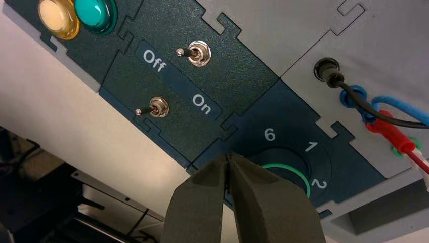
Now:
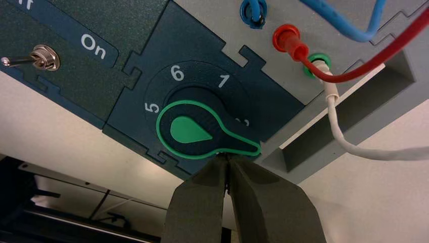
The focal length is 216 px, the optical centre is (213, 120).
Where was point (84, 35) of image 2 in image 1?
[196, 95]
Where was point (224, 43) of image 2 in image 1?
[319, 117]
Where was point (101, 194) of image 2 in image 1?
[140, 213]
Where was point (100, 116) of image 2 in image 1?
[188, 157]
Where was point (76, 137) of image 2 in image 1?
[137, 160]
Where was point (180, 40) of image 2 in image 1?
[280, 109]
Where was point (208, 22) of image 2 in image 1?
[308, 99]
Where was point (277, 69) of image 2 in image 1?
[365, 144]
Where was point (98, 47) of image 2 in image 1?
[206, 105]
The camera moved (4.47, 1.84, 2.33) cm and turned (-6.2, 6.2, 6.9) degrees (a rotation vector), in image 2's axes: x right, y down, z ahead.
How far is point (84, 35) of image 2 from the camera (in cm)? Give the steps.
Match in image 1: (196, 95)
Lens distortion: small
Corrected for the turn = (196, 95) rotated by (6.2, -6.2, -6.9) degrees = (167, 74)
Shift in x = 167 - 84 = 83 px
Pixels from centre = 167 - 213 = -46 px
Depth = (focal length * move right - pixels from centre * move ahead) / shift = (216 * 4.47 - (-46) * 2.33) / 83 = (965.52 - (-107.18)) / 83 = 1072.7 / 83 = 12.9 cm
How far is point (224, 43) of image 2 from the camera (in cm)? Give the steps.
Match in image 1: (319, 117)
Lens distortion: small
Corrected for the turn = (319, 117) rotated by (6.2, -6.2, -6.9) degrees = (290, 83)
Shift in x = 290 - 224 = 66 px
Pixels from centre = 290 - 213 = 77 px
Depth = (focal length * move right - pixels from centre * move ahead) / shift = (216 * 4.47 - 77 * 2.33) / 66 = (965.52 - 179.41) / 66 = 786.11 / 66 = 11.9 cm
